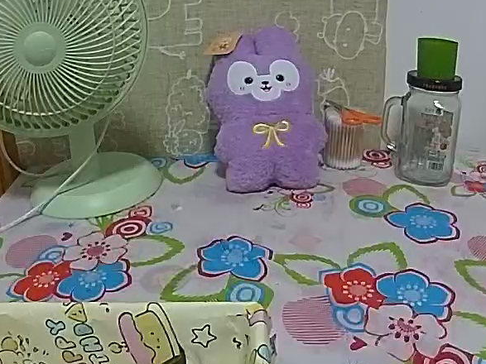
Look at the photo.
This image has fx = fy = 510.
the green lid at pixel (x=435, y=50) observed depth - 57 centimetres
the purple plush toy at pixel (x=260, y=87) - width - 12 centimetres
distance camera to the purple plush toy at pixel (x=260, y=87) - 62 centimetres
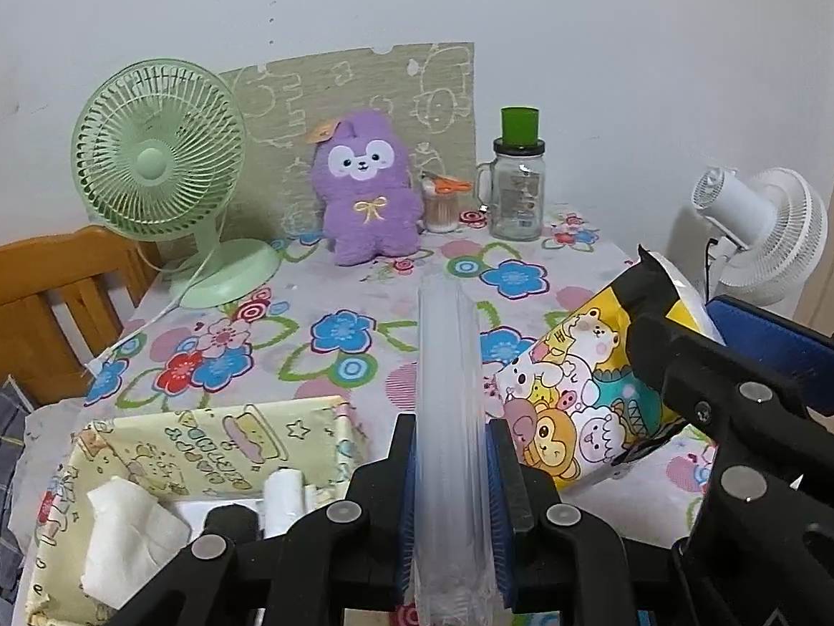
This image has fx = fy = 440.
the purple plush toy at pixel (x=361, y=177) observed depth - 56 centimetres
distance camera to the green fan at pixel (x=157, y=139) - 36 centimetres
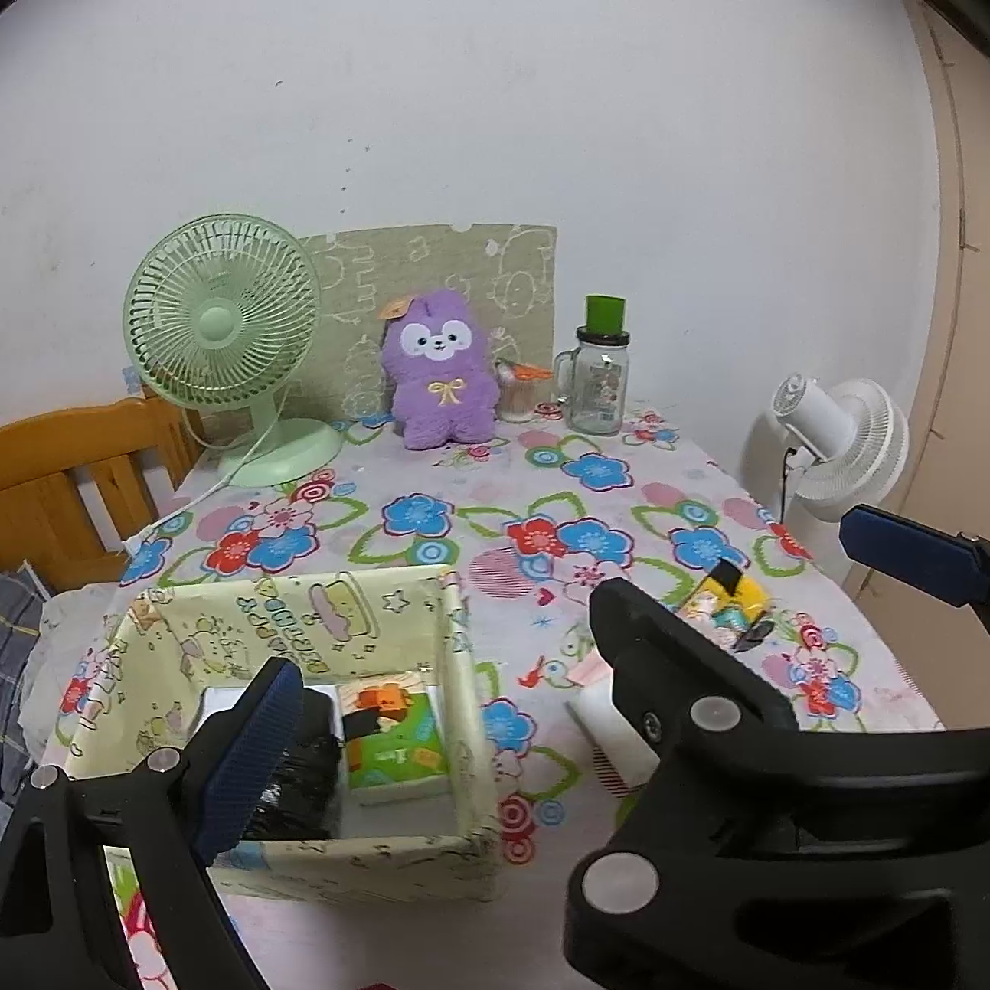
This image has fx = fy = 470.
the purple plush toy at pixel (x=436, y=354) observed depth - 56 centimetres
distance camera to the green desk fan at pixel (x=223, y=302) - 37 centimetres
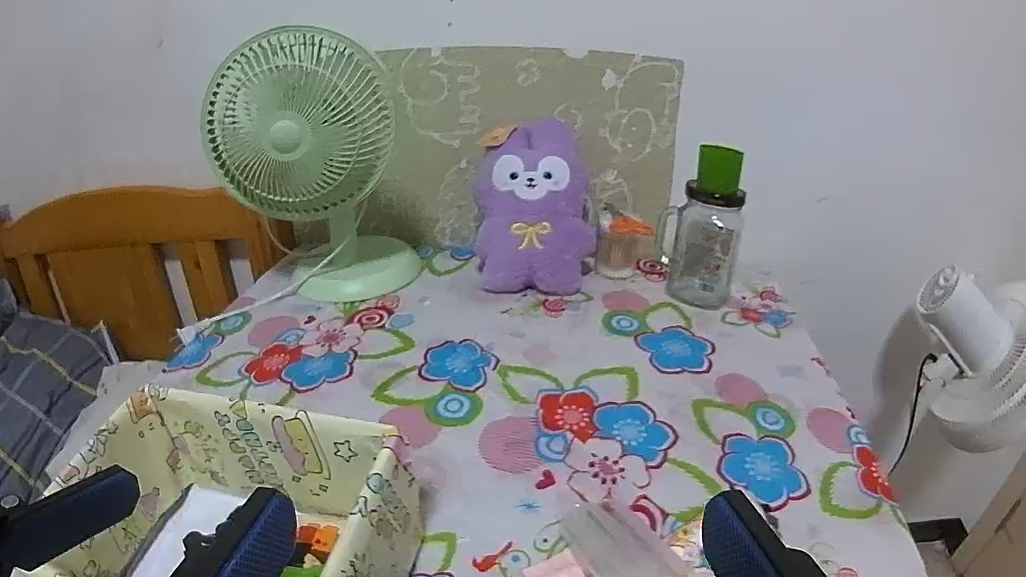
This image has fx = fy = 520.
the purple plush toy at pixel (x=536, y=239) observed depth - 58 centimetres
